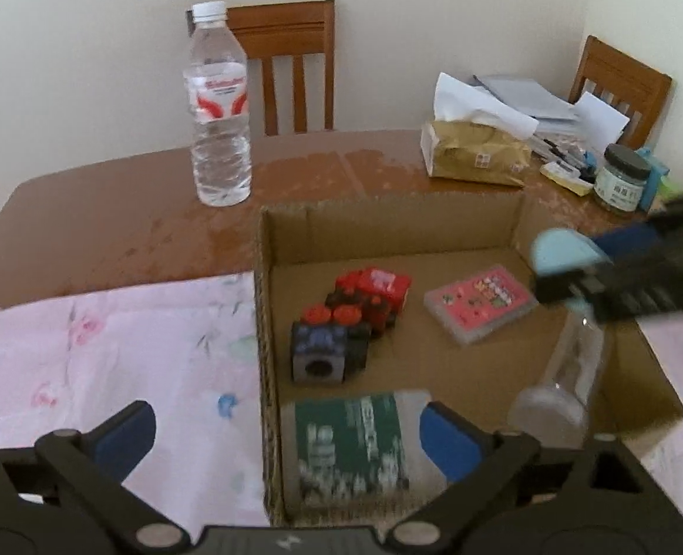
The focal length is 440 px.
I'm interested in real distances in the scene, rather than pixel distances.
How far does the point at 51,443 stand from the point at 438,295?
0.295m

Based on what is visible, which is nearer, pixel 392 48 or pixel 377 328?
pixel 377 328

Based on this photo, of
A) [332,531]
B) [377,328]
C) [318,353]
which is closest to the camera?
[332,531]

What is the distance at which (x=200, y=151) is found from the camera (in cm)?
41.4

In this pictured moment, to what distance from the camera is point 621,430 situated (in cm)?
25.4

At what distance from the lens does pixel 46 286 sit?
1.161ft

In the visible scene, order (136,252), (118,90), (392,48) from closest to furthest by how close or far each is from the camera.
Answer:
1. (136,252)
2. (118,90)
3. (392,48)

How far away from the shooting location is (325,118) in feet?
3.806

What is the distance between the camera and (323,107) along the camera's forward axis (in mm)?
1158

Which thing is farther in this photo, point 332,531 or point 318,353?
point 318,353

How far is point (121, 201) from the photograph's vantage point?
18.36 inches

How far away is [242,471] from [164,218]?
29.9 centimetres

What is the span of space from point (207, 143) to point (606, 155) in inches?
19.37

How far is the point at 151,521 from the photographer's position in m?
0.057

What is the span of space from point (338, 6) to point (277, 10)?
0.586ft

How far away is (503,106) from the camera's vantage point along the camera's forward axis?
44.5 cm

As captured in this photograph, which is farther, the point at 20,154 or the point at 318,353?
the point at 20,154

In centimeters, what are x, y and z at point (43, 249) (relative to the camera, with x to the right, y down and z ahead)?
(-32.1, -3.5, 39.5)

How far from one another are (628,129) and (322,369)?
133.5 centimetres

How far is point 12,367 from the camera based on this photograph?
27.5 centimetres

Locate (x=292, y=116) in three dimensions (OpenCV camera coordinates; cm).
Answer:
(-12.6, -44.6, 114.9)

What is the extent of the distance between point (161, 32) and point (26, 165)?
573 millimetres

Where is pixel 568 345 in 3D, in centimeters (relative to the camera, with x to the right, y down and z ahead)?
(14.8, 4.1, 25.3)
